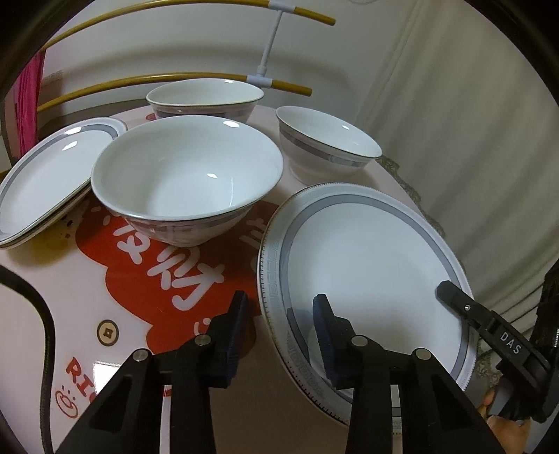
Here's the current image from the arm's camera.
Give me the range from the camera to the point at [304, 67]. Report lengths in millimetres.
1068 mm
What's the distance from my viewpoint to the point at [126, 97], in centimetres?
96.1 cm
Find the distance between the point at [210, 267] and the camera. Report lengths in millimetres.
142 mm
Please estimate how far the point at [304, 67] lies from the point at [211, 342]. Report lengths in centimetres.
156.2 cm
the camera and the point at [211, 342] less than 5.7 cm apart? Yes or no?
No
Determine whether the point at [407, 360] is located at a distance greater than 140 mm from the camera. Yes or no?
No
